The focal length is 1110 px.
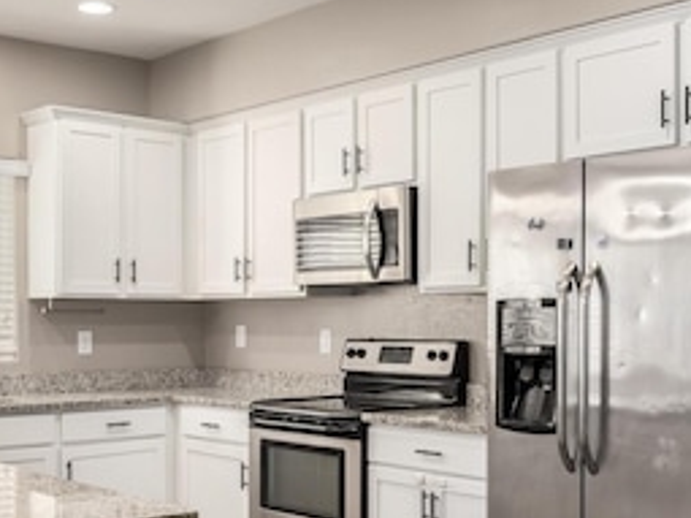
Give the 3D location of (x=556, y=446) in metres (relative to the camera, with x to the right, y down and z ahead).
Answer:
(0.68, 0.60, 3.56)

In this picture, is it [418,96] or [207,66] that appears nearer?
[418,96]

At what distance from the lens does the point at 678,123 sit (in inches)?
154

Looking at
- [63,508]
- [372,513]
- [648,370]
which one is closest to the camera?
[63,508]

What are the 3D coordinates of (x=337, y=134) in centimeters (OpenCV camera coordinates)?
(-4, -58, 528)

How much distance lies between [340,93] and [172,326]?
6.18ft

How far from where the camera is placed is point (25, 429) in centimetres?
513

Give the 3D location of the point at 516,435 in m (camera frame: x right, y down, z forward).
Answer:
(0.57, 0.59, 3.71)

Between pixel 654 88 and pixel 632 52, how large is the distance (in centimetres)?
17

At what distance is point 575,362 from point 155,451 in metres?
2.79

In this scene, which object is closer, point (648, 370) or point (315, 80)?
point (648, 370)

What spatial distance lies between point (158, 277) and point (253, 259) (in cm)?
65

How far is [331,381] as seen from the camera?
5568 mm

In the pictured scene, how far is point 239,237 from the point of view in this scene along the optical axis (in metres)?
5.81

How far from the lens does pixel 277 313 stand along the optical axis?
19.5 ft

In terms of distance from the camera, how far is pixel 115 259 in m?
5.89

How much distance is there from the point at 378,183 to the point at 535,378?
5.13ft

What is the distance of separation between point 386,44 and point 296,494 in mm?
2056

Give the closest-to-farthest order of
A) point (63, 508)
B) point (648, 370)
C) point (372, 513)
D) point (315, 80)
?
1. point (63, 508)
2. point (648, 370)
3. point (372, 513)
4. point (315, 80)

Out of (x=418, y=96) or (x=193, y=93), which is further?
(x=193, y=93)

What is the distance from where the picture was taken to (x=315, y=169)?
540cm

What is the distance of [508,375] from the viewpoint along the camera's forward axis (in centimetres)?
381

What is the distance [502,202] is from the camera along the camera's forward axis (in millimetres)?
3858
